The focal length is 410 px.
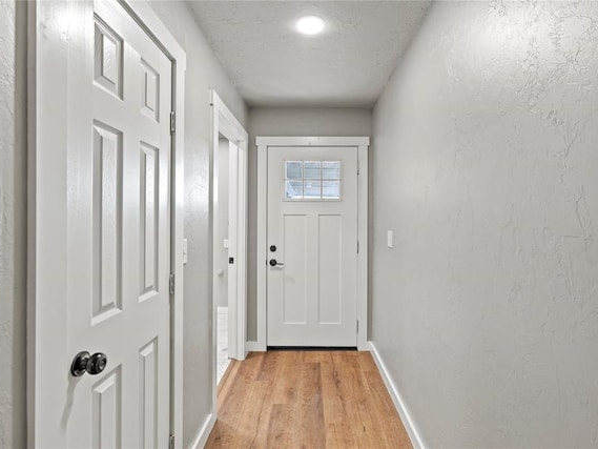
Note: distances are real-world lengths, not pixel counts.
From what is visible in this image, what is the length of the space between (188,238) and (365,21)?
1466 millimetres

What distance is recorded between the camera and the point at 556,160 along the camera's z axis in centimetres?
97

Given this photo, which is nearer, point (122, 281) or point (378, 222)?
point (122, 281)

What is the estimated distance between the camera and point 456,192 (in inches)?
65.6

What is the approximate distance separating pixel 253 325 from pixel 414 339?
1.97 meters

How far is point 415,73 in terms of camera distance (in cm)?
232

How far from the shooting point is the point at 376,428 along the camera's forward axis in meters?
2.45

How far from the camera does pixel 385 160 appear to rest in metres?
3.25

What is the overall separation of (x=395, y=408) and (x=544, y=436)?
1.80 metres

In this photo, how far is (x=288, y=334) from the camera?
155 inches

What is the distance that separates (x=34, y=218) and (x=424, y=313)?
180 centimetres

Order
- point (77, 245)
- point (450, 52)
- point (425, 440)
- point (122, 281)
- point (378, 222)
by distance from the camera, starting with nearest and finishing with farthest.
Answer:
point (77, 245)
point (122, 281)
point (450, 52)
point (425, 440)
point (378, 222)

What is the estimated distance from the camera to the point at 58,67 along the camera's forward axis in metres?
0.99

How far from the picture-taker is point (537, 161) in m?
1.05

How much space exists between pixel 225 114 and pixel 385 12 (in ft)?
4.04

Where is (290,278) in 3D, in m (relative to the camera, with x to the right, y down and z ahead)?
(-0.08, 0.51, 3.92)

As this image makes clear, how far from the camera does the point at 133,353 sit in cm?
148

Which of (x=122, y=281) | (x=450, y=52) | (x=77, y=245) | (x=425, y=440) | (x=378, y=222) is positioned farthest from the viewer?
(x=378, y=222)

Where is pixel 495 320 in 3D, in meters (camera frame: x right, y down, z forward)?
(0.63, 0.30, 1.29)

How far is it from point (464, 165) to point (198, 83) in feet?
4.75

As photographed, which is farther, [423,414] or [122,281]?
[423,414]

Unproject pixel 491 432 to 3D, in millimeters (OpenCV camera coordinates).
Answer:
(622, 673, 1314)
